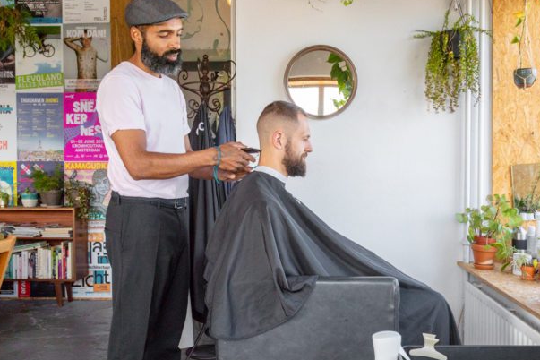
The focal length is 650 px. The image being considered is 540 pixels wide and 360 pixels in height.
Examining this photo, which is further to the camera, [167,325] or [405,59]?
[405,59]

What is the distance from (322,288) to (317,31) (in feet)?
5.53

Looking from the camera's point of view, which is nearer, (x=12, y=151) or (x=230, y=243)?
(x=230, y=243)

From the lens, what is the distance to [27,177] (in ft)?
17.7

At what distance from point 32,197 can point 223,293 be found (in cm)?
374

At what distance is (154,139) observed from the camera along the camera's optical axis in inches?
90.3

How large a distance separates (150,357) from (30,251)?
10.6ft

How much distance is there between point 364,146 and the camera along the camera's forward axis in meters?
3.21

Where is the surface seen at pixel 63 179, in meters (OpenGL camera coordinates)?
(-1.71, 0.00, -5.38)

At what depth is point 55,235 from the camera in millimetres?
5163

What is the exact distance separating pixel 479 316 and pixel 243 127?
1.41 m

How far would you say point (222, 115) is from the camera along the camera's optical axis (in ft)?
10.3

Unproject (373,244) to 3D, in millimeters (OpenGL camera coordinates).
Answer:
(511, -320, -3226)

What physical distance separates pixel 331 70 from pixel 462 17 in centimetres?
65

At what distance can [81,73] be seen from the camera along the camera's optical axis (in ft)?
17.5

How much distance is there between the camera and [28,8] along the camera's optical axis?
5348mm

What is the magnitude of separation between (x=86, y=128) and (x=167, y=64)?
10.8 ft

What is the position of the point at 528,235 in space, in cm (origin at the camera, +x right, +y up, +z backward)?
(111, -24, -283)

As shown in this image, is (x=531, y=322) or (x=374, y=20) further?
(x=374, y=20)

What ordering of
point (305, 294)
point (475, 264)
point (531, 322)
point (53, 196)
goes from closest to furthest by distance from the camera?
point (305, 294)
point (531, 322)
point (475, 264)
point (53, 196)

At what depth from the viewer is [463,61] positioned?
301cm

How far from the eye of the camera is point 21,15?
5.26m

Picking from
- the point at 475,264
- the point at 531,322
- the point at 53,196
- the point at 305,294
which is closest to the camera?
the point at 305,294
